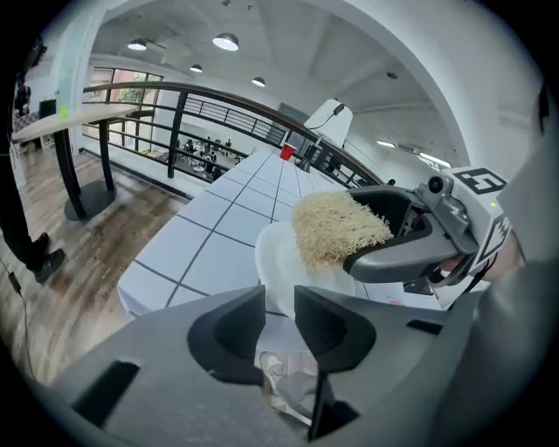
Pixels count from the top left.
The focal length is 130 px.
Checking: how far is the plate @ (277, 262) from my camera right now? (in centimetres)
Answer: 15.0 centimetres
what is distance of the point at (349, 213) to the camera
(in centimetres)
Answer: 10.2 centimetres
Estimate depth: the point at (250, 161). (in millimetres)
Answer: 385 millimetres
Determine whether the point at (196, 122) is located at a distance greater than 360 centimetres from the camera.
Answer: yes
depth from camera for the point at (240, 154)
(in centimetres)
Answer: 102.2 centimetres
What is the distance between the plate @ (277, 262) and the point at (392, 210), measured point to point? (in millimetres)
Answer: 154 millimetres
